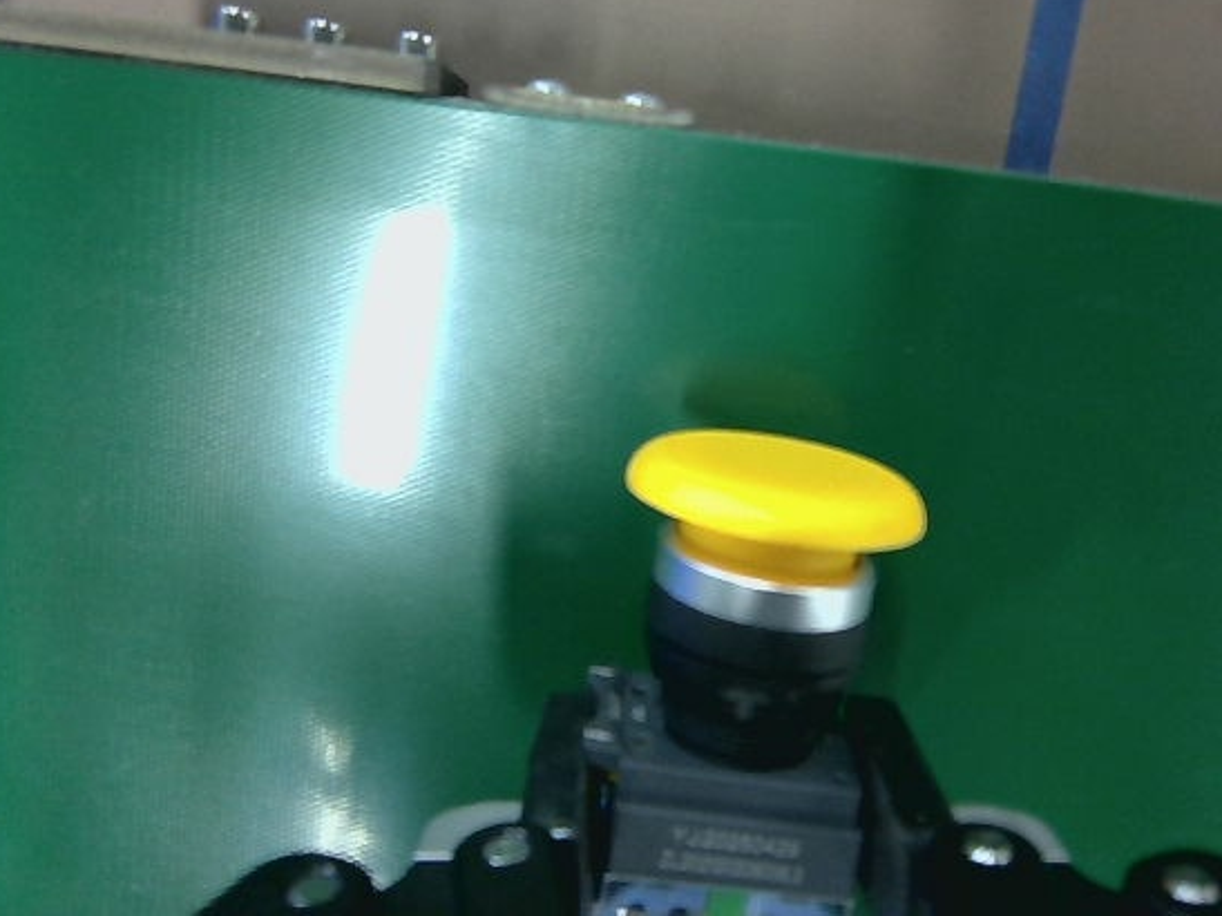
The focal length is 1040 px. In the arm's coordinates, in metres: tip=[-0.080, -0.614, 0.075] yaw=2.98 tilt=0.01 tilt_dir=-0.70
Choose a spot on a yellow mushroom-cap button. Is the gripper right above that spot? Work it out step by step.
Yellow mushroom-cap button: at (771, 508)
Spot straight below the gripper: (736, 755)
Gap right in the image ~ 0.004 m
Gap up in the image ~ 0.044 m
Image right, in the arm's axes = (cos(yaw), sin(yaw)) = (cos(2.98), sin(2.98)) = (-0.987, 0.161)
Image up, in the arm's axes = (-sin(yaw), cos(yaw)) = (-0.161, -0.987)
Move = gap right * image right + gap up * image up = 0.004 * (-0.987, 0.161) + 0.044 * (-0.161, -0.987) = (-0.011, -0.043) m
Goal = tip + move = (-0.080, -0.614) + (-0.011, -0.043) = (-0.091, -0.657) m
Distance to move = sqrt((-0.011)**2 + (-0.043)**2) = 0.044 m
Lined up (within 0.02 m)? 0.044 >= 0.02, so no
